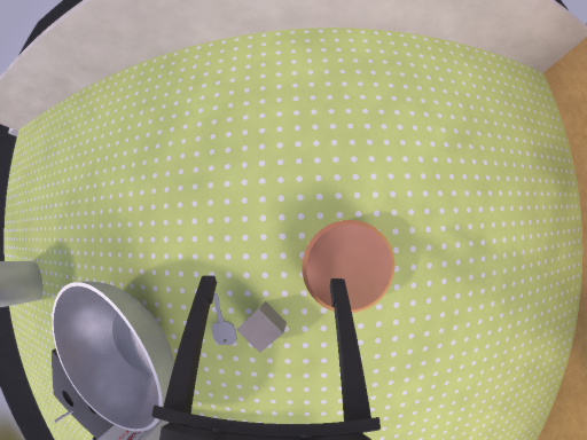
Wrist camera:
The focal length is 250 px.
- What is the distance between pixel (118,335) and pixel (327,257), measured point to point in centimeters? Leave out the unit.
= 29.6
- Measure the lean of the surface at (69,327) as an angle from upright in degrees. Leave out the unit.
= 13
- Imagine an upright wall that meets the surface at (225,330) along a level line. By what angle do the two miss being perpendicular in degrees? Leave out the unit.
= 0
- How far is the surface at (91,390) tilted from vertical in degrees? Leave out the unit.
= 8
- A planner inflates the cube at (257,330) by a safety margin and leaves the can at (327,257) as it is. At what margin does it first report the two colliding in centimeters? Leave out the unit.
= 4.3
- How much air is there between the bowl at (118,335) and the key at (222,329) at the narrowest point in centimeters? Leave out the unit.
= 5.1
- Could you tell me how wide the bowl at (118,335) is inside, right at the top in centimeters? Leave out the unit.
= 17.2
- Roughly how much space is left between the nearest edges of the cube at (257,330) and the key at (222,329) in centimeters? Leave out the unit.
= 1.5
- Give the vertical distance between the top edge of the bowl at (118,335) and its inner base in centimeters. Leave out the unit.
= 7.8
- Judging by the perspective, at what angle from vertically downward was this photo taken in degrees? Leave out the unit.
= 6
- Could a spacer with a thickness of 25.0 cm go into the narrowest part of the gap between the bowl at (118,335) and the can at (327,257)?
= No
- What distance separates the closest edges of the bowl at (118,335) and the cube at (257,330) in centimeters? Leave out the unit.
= 7.7
